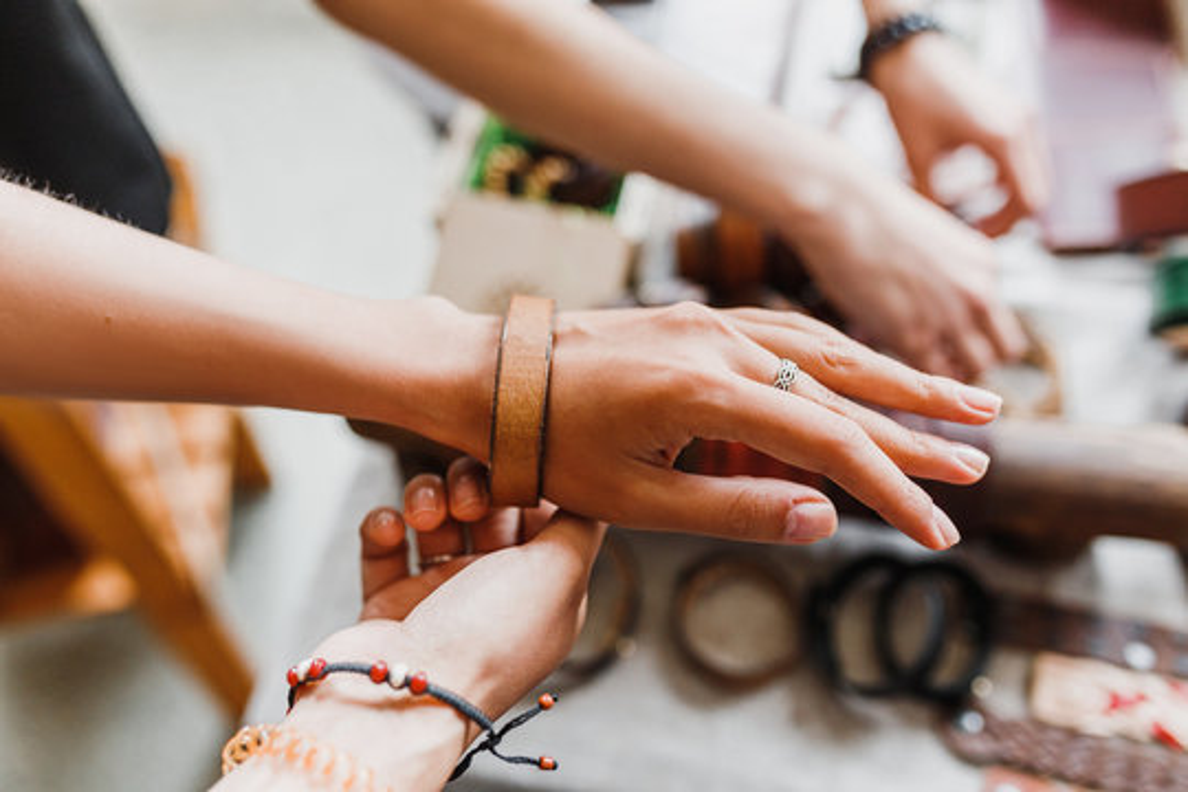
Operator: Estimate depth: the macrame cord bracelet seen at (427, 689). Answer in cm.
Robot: Close to 32.8 centimeters.
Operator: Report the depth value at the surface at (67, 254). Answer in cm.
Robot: 32.6 centimeters.
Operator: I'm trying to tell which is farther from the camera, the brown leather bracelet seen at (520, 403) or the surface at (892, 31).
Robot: The surface at (892, 31), by depth.
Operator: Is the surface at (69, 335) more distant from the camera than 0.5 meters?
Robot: no
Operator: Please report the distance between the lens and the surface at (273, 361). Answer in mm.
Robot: The depth is 353 millimeters.
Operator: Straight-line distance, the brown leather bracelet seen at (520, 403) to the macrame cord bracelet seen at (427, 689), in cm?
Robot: It comes to 9.1 centimeters.
